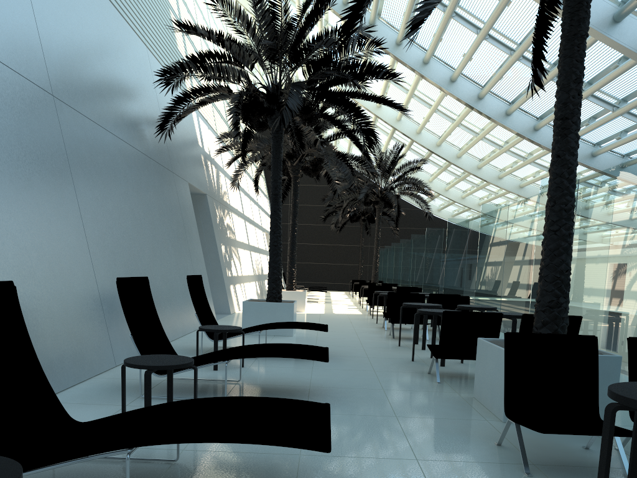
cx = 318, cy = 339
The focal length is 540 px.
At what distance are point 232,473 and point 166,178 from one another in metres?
8.73

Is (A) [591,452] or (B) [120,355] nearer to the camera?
(A) [591,452]

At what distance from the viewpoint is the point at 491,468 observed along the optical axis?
368cm

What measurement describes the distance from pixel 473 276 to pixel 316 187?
79.0 ft

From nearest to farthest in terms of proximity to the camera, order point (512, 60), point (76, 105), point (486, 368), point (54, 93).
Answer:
point (486, 368) → point (54, 93) → point (76, 105) → point (512, 60)

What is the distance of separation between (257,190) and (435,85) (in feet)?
20.8

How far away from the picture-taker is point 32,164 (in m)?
5.62

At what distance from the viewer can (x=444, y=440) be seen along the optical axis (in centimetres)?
426

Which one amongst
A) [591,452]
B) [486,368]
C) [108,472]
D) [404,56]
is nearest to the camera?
[108,472]

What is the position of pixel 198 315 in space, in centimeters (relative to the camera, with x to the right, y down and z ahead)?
(-172, -35, 778)

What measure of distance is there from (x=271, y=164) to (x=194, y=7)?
36.9 ft

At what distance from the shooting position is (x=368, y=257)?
35257mm

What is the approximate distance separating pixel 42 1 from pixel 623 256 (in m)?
7.50

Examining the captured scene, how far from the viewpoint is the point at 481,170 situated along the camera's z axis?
874 inches

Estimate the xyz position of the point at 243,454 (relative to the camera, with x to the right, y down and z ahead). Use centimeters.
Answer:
(-52, 80, 377)

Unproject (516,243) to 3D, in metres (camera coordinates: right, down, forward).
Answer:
(3.52, -1.73, 9.67)

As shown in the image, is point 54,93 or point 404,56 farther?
point 404,56

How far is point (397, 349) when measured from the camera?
30.5 ft

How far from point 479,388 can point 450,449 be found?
1.72 m

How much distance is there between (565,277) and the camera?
5.15m

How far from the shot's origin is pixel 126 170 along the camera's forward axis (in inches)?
334

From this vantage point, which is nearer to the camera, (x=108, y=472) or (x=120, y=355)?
(x=108, y=472)

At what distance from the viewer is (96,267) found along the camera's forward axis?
264 inches
